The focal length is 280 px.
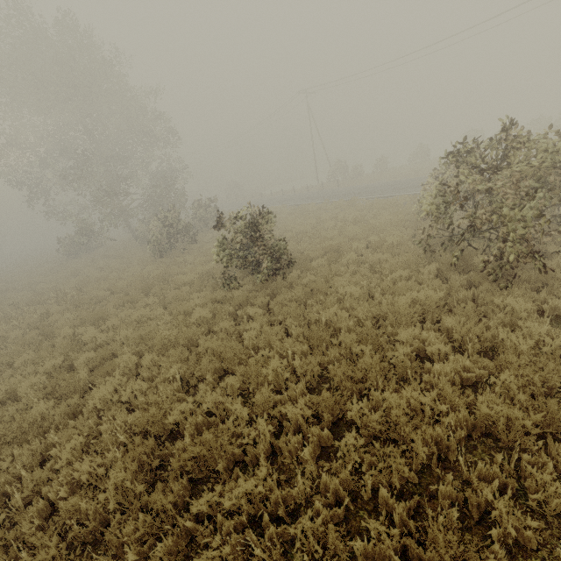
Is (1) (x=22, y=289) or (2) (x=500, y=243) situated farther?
(1) (x=22, y=289)

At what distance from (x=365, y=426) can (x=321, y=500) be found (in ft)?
4.12

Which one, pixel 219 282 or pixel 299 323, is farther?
pixel 219 282

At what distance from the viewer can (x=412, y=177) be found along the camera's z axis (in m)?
26.2

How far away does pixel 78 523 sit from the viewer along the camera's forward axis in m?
4.05

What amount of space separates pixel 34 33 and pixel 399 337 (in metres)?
31.1

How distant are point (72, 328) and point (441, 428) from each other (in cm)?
1157

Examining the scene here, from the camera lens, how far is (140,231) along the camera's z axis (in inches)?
977

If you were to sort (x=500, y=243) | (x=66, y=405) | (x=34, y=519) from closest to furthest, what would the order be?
(x=34, y=519) → (x=66, y=405) → (x=500, y=243)

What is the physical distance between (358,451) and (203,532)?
2.24m

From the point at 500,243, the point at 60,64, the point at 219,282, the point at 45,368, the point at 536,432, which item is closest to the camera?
the point at 536,432

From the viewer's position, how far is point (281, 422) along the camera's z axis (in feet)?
15.8

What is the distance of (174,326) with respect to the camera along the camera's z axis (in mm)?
8312

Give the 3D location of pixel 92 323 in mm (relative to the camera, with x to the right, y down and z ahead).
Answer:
(-7080, 1601, 10562)

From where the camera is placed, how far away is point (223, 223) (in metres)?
10.0

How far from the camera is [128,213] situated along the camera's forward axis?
2711cm

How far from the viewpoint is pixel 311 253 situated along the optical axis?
11922 millimetres

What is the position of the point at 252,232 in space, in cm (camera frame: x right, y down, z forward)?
(-96, -162, 948)

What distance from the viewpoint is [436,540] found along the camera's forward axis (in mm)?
2783

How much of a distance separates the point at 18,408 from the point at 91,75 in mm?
25700

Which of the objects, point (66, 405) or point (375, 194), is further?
point (375, 194)

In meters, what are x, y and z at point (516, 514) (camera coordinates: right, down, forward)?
(2.32, 2.31, 2.76)
